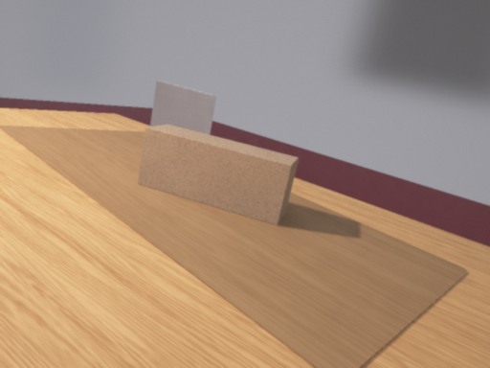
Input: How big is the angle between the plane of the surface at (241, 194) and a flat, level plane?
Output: 90°
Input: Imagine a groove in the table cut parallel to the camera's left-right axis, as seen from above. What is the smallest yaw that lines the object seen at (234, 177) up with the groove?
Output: 16°
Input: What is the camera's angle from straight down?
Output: 75°
